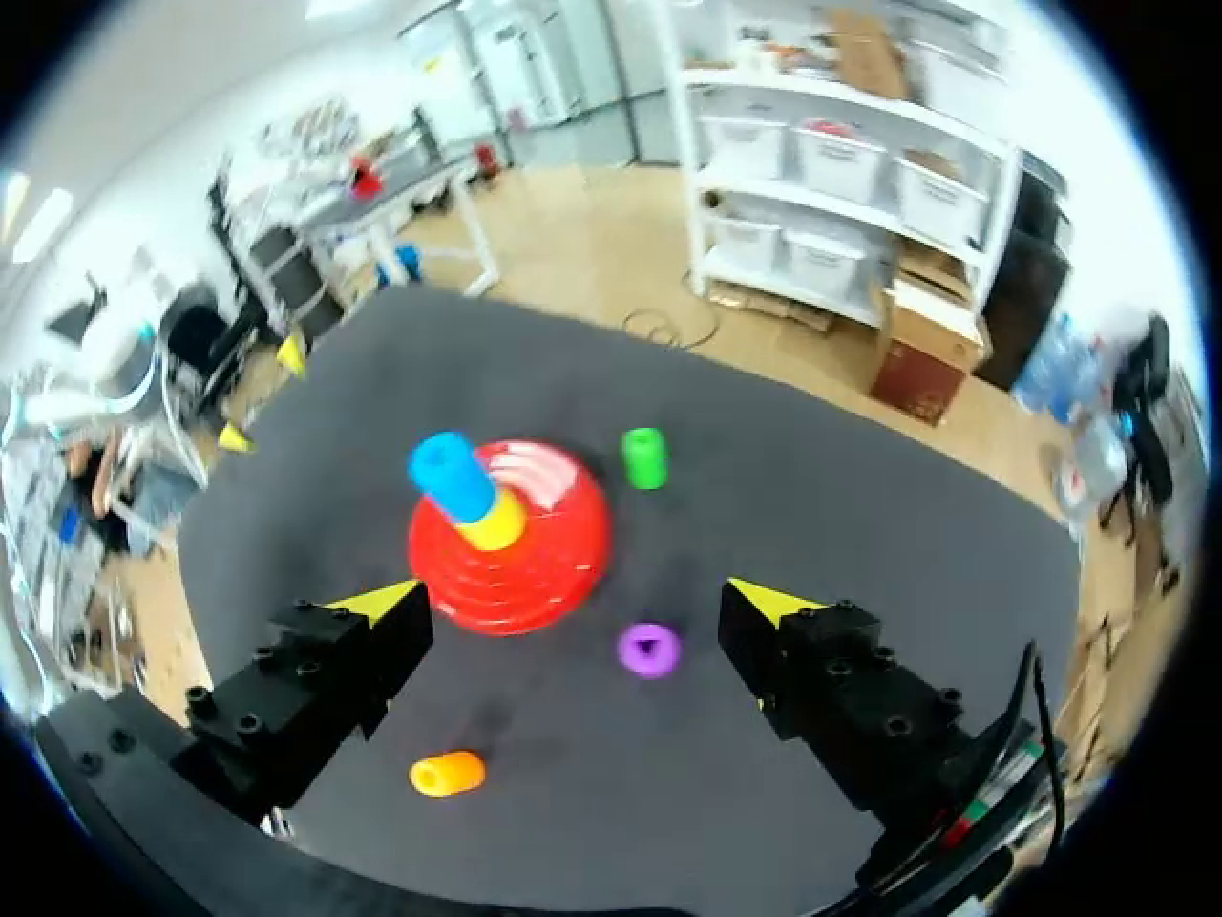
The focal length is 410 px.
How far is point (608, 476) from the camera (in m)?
0.347
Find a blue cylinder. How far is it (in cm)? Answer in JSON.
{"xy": [443, 467], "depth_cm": 23.6}
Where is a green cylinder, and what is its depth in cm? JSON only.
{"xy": [642, 444], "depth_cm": 30.2}
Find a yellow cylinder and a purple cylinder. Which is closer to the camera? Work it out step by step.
Yellow cylinder: pixel (503, 526), depth: about 28.6 cm
Purple cylinder: pixel (652, 648), depth: about 22.0 cm
Comparison: 22.0 < 28.6
Closer to the camera: purple cylinder
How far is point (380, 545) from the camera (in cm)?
34.9
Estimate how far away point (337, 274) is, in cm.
180.6
